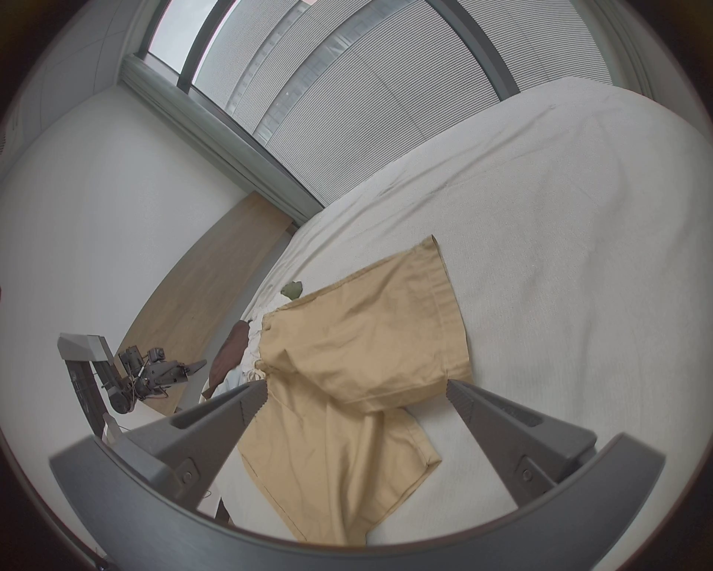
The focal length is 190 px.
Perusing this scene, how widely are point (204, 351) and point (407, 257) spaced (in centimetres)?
107.4

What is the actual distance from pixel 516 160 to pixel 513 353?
364 mm

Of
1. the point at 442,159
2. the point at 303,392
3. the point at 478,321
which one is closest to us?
the point at 478,321

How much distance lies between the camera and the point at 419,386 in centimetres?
15.2

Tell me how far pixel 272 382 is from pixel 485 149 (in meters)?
0.72

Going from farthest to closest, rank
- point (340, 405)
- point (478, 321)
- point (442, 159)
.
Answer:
1. point (442, 159)
2. point (340, 405)
3. point (478, 321)

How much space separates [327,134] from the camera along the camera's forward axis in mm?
994

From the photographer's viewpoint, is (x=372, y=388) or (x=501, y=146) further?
(x=501, y=146)

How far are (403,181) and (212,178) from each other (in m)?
1.41

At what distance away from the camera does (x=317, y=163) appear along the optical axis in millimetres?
1153

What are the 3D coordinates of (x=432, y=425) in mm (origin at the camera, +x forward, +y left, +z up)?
(144, -70, -126)

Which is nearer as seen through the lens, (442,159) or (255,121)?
(442,159)

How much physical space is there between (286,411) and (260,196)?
1.48 meters

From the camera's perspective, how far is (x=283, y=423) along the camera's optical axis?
269mm

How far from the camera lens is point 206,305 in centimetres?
88.3

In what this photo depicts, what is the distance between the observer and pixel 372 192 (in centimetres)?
73.4

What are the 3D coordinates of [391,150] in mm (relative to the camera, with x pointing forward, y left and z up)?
(980, -212, 791)

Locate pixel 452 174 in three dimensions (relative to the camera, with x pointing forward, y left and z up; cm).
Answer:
(38.3, -22.6, 25.7)

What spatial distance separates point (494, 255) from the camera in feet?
0.67

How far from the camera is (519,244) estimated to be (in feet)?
0.61

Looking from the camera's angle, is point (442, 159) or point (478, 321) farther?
point (442, 159)

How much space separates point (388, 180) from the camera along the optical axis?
70.7 cm

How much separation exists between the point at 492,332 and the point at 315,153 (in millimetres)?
1372
